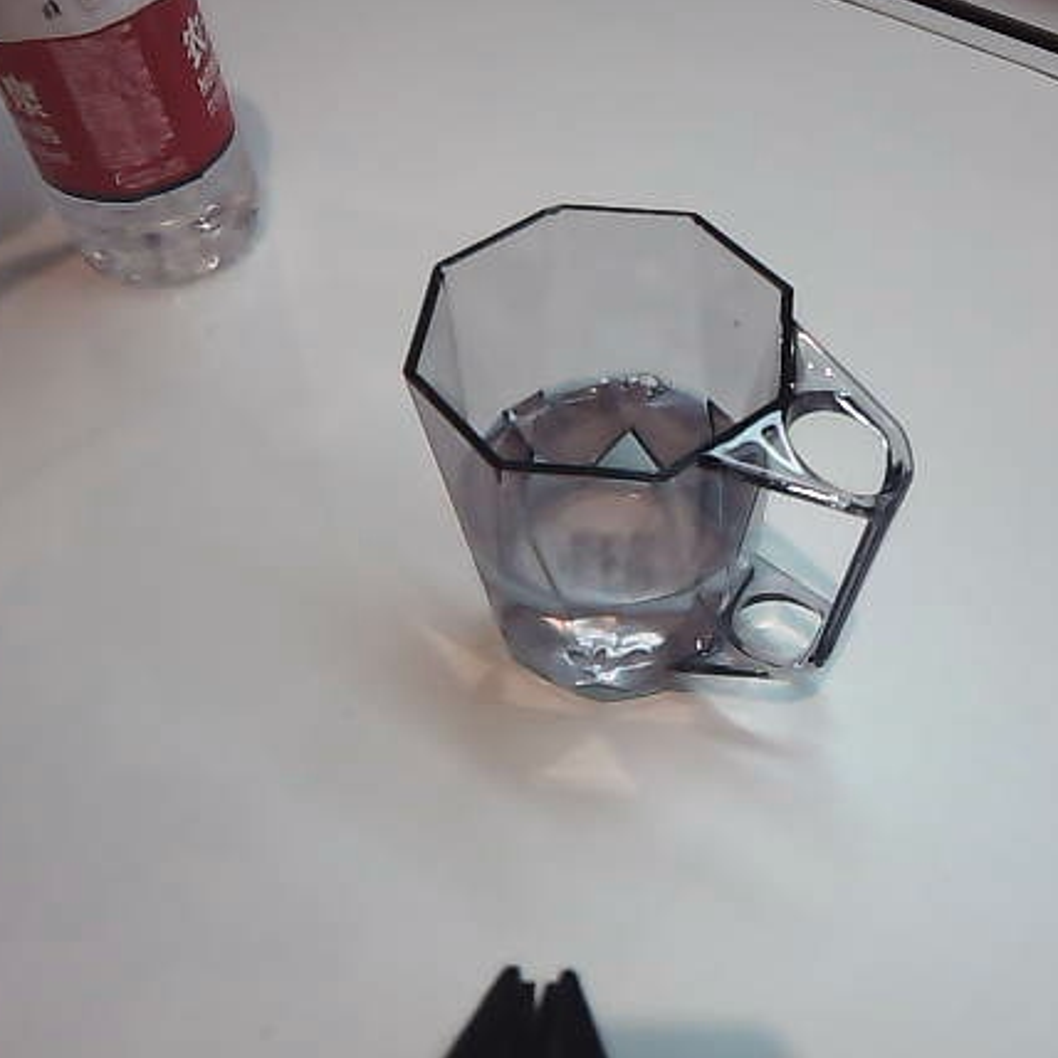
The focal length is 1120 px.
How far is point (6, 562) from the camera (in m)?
0.315
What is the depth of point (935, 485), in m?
0.333
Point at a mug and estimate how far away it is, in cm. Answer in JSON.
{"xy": [614, 438], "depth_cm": 27.3}
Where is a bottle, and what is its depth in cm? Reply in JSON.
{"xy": [119, 119], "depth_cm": 32.7}
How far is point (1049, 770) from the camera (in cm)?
28.3
